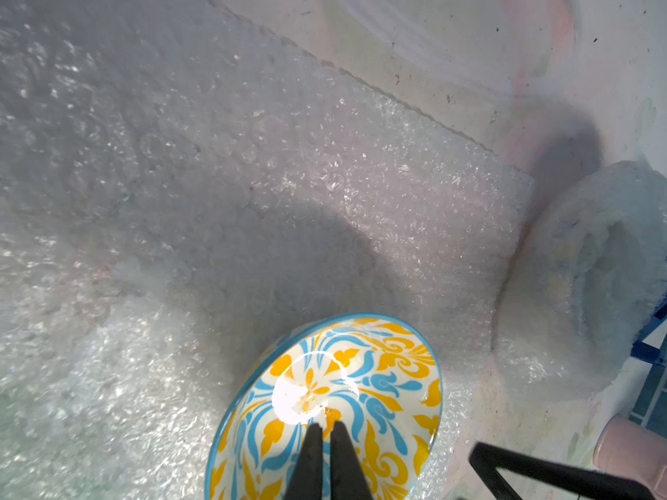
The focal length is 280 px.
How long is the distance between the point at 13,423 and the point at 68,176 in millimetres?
99

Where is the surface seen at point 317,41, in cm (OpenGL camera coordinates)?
(-0.8, 9.5, -14.3)

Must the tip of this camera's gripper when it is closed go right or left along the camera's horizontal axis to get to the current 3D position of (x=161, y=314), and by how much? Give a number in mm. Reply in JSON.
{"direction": "left", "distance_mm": 79}

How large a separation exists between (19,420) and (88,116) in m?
0.120

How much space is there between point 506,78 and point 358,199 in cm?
14.5

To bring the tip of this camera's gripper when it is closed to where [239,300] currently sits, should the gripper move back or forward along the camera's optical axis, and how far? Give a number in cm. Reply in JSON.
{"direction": "forward", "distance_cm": 5.3}

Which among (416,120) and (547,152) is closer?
(416,120)

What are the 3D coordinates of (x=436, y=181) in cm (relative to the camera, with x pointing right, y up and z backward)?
(6.9, 4.2, -19.4)

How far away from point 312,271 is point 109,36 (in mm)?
125

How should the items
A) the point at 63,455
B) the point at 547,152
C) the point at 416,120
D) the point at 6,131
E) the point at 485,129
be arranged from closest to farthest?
the point at 6,131 < the point at 63,455 < the point at 416,120 < the point at 485,129 < the point at 547,152

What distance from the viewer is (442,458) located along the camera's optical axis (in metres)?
0.258

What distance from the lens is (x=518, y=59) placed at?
211 mm

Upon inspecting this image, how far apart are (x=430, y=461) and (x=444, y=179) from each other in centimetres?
23.4

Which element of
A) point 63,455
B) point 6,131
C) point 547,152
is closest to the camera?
point 6,131

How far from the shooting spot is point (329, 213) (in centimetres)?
16.1

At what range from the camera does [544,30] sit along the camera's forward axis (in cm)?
21.8

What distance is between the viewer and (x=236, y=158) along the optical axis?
0.134 m

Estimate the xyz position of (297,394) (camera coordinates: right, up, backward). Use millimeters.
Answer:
(-20, -74, -150)

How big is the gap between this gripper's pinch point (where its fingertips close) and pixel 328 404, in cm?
7.1

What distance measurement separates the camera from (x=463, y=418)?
0.859 feet

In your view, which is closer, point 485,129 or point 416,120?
point 416,120

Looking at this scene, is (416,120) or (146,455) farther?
(416,120)

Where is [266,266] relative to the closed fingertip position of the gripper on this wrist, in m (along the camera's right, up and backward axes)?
(-0.034, 0.046, -0.056)

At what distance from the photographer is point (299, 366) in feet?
0.479

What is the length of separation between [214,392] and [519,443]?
36.6cm

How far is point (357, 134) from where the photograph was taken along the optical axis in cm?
16.1

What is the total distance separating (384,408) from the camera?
6.19 inches
